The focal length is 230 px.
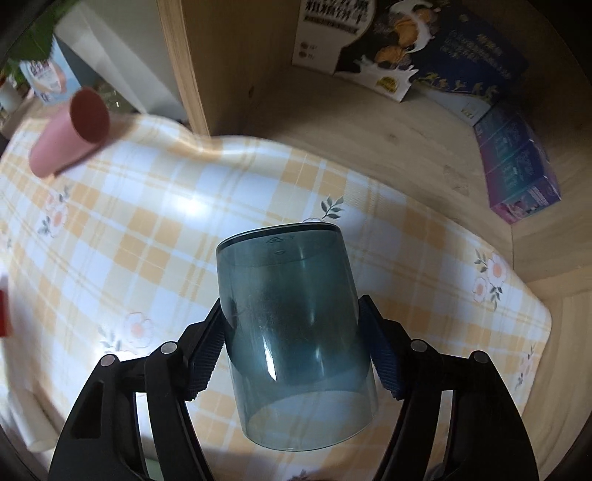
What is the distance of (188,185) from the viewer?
0.527 feet

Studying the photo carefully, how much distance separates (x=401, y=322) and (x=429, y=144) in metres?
0.236

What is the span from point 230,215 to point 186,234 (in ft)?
0.117

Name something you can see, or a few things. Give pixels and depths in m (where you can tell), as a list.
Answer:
- clear dark teal cup [292,318]
- wooden shelf [370,122]: 0.238 m

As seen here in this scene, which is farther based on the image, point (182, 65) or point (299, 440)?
point (182, 65)

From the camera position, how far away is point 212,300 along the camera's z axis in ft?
0.477

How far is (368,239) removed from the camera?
168 mm

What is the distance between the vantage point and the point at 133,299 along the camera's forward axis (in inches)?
5.40

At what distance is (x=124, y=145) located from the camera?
0.535ft

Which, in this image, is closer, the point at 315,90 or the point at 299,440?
the point at 299,440

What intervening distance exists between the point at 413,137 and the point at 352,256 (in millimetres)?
203

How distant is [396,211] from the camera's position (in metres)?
0.176

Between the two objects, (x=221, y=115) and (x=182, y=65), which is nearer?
(x=182, y=65)

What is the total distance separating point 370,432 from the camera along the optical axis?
0.130 m

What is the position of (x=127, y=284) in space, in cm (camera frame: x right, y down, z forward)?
(-12.5, 2.9, 13.9)

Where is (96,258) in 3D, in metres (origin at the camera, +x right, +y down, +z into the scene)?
(-0.164, 0.010, 0.140)

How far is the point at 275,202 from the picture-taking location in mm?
163

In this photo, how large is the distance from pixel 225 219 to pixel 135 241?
0.251 feet
